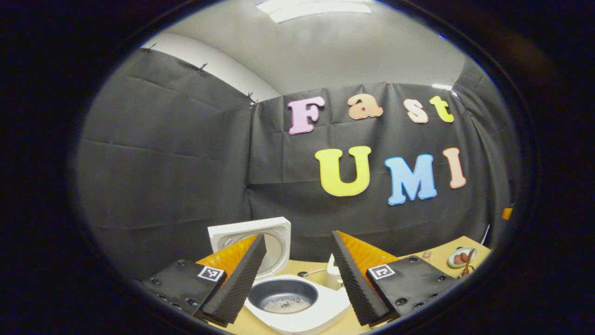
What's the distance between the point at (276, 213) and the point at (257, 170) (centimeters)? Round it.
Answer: 40cm
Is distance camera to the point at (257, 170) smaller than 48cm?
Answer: no
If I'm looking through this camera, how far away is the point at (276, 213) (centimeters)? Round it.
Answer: 96cm
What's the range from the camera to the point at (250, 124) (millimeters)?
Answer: 1243mm
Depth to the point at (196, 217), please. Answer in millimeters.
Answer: 646mm
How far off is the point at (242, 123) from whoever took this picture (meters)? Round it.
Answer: 1.15m
